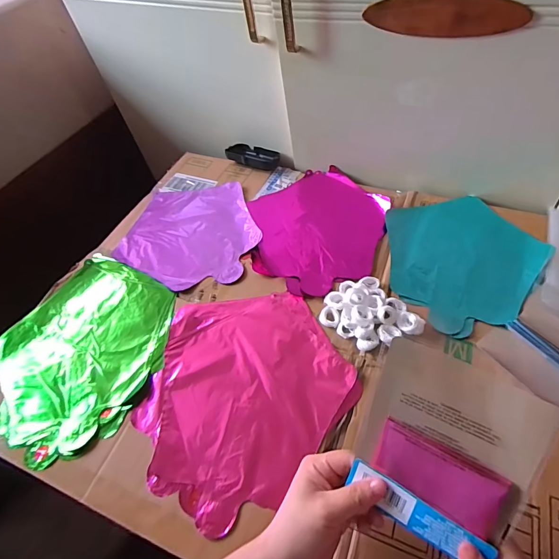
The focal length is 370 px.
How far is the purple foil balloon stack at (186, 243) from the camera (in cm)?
62.1
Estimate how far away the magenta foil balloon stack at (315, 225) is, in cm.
61.0
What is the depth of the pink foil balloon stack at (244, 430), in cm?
45.6
